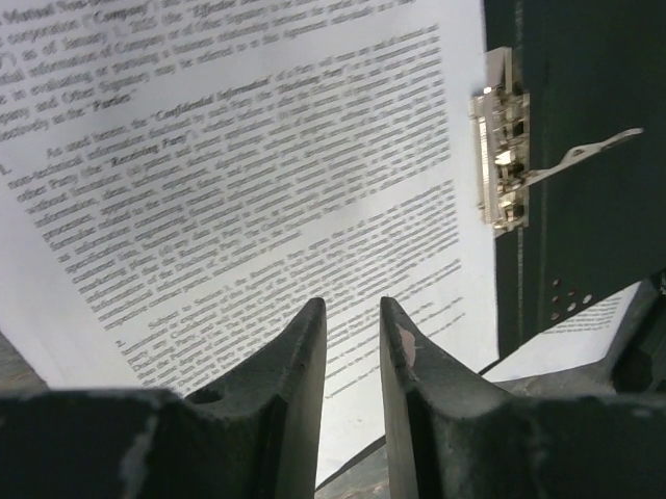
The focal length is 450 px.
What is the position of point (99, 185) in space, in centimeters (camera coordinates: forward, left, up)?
(14.5, 7.4, 2.0)

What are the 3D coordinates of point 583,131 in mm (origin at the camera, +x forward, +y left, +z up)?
(250, -144, 68)

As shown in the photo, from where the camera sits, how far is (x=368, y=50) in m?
0.170

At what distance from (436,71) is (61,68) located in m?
0.136

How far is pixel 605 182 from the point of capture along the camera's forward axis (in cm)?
27.9

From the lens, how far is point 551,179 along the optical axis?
25.1cm

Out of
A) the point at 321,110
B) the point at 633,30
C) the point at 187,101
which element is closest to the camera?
the point at 187,101

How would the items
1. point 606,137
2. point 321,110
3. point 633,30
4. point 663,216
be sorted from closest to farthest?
point 321,110
point 633,30
point 606,137
point 663,216

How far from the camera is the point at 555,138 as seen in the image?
24.0cm

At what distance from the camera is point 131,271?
160 millimetres

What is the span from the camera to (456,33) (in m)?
0.186

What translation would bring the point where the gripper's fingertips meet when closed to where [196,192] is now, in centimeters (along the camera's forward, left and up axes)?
(1.2, 5.4, 3.9)

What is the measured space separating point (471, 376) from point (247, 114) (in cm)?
11.8

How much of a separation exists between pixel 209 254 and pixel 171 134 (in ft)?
0.150

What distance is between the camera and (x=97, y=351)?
0.165m

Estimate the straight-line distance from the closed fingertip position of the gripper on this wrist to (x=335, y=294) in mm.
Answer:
59

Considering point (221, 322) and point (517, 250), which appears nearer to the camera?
point (221, 322)

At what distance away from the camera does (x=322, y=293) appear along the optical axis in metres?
0.205

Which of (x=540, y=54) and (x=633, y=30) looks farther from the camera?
(x=633, y=30)

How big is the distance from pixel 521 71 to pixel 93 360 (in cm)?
22.1

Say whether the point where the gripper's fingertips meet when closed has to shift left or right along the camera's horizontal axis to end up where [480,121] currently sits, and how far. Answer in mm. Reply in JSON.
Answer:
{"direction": "right", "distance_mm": 64}

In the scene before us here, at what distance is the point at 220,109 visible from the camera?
0.154 meters

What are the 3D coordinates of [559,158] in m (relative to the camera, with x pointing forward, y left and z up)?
(0.249, -0.129, 0.052)

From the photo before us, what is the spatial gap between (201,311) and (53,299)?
0.050 meters

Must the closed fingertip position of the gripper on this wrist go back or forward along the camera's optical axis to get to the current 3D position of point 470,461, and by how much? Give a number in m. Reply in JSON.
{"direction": "back", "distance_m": 0.105}

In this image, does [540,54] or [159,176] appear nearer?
[159,176]

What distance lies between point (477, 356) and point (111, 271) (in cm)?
22.0
